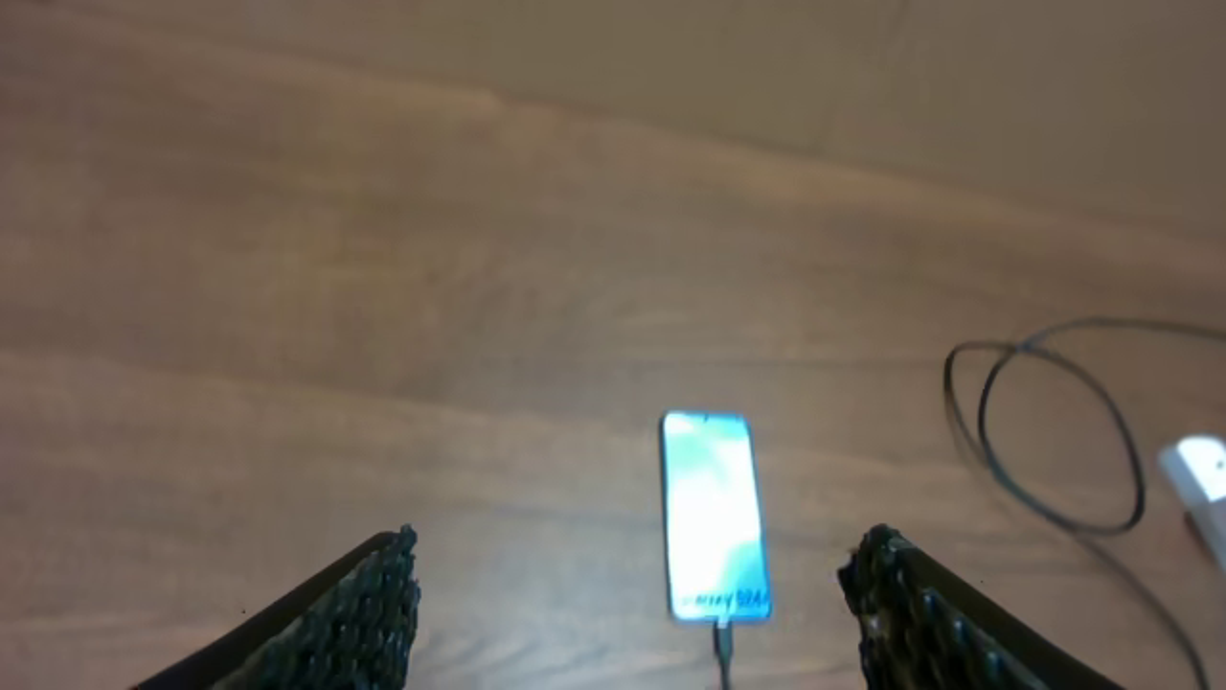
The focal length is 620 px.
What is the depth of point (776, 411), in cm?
54.4
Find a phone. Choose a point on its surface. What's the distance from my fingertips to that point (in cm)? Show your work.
Where the fingertips would meet: pixel (607, 566), depth: about 9.5 cm
Phone: pixel (713, 514), depth: about 48.2 cm
Ahead = object depth - fingertip depth = 48.2 - 9.5 = 38.7 cm
Right of the fingertips: about 7.8 cm
Down from the fingertips: about 9.6 cm
Straight-line distance = sqrt(ahead^2 + right^2 + down^2) = sqrt(38.7^2 + 7.8^2 + 9.6^2) = 40.6 cm
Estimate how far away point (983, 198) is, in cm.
74.8
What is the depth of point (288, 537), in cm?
41.8
